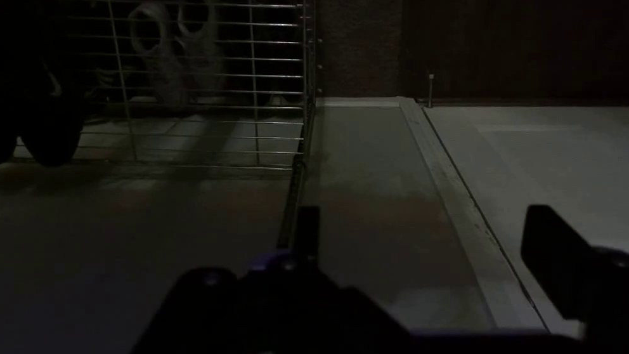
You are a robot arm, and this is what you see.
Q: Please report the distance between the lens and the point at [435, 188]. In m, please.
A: 0.923 m from the camera.
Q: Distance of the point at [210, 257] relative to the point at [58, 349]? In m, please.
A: roughly 0.225 m
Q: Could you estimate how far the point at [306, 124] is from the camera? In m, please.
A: The point at [306, 124] sits about 1.104 m away.
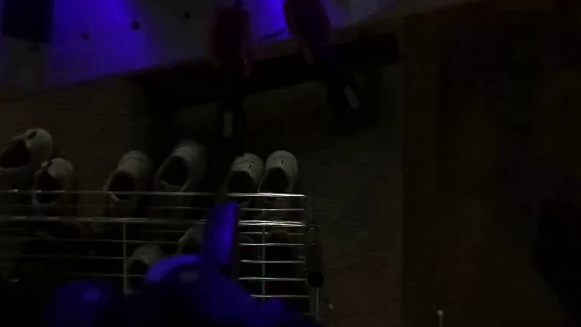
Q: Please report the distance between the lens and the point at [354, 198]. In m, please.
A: 1.585 m from the camera.
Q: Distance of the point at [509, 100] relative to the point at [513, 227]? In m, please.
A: roughly 0.362 m
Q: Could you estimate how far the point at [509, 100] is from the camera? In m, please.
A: The point at [509, 100] sits about 1.560 m away.
